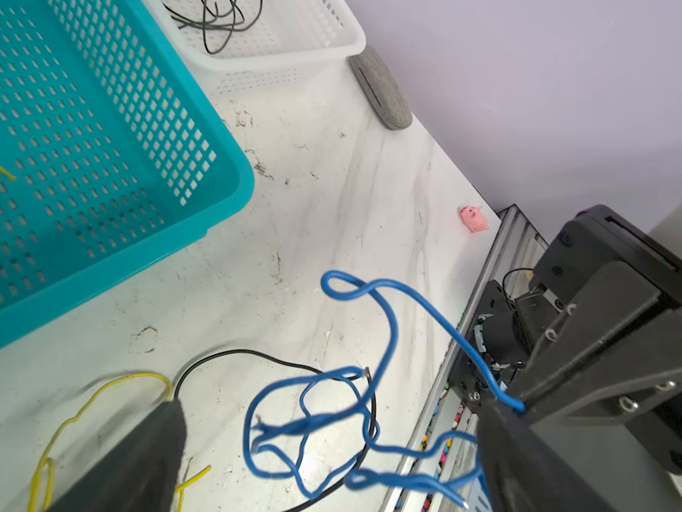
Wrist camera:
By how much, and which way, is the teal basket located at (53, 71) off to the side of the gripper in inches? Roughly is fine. left by 11 inches
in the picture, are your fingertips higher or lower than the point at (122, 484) higher
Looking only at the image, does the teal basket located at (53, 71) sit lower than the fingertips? no
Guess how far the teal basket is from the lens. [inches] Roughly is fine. about 13 inches
